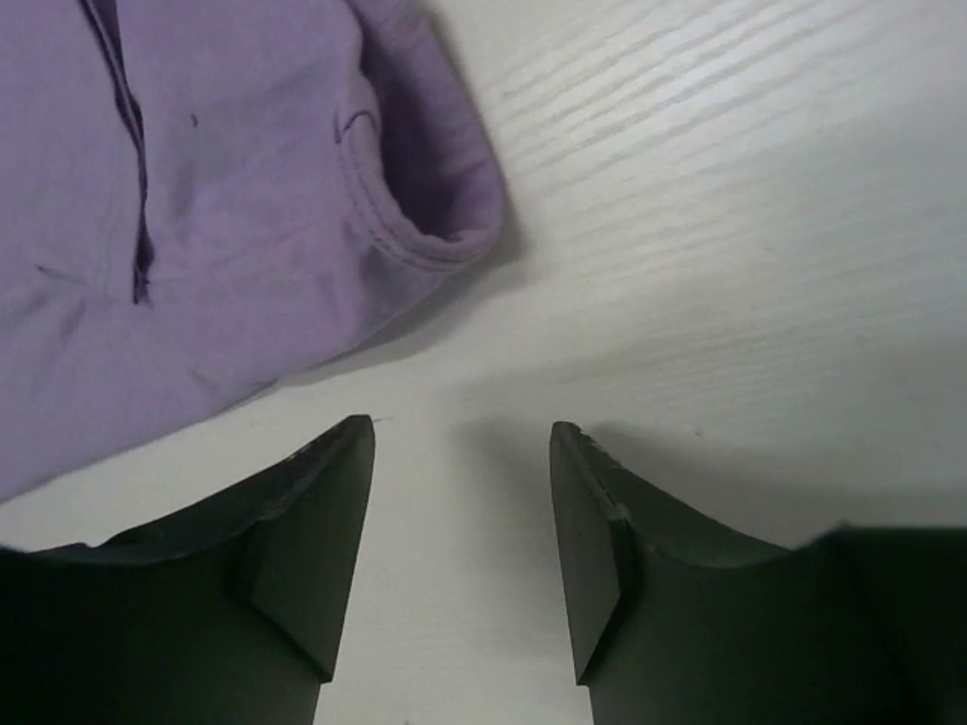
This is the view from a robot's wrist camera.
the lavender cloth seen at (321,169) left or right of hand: left
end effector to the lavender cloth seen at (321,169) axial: 7.6 cm
